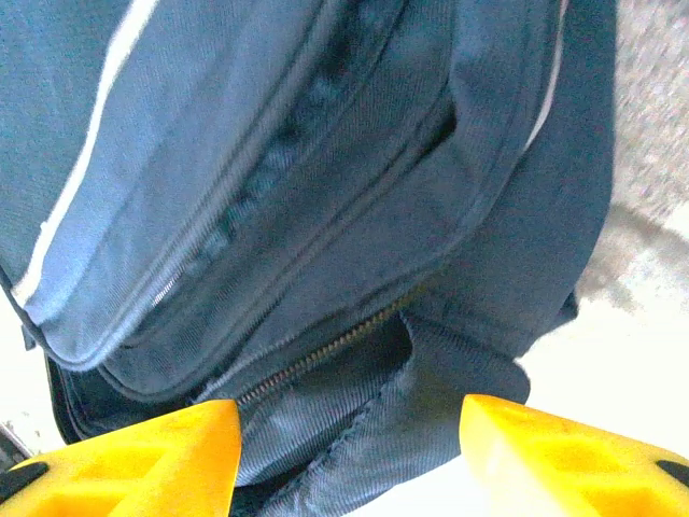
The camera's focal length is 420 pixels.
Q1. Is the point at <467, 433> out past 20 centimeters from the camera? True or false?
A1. False.

